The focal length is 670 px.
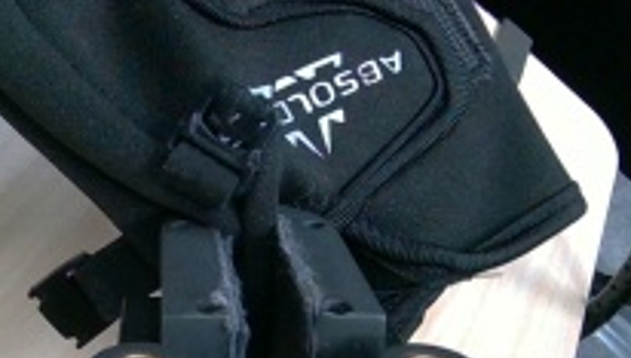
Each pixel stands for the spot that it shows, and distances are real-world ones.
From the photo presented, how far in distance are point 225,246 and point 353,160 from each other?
3.4 centimetres

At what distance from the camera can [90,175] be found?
92 millimetres

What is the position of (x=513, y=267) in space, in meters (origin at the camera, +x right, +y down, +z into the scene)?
(0.081, 0.038, 0.300)

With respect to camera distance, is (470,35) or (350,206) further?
(470,35)

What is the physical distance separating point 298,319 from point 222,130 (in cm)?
3.1

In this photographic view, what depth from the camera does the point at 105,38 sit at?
3.69 inches

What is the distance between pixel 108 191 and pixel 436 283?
67 mm

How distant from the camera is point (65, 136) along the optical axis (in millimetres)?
85

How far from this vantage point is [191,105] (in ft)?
0.316

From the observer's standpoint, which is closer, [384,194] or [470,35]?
[384,194]

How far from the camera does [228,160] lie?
0.093 m

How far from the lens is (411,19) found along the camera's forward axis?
13.4cm

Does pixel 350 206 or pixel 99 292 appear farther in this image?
pixel 350 206

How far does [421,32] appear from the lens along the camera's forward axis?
0.447 ft

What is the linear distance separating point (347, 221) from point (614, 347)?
140.1 centimetres

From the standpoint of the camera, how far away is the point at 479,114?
5.61 inches

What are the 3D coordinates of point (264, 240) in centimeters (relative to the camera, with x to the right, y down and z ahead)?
(-0.7, 0.9, 9.6)

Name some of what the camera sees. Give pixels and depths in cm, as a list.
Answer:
- glove (271, 22): 11.2 cm
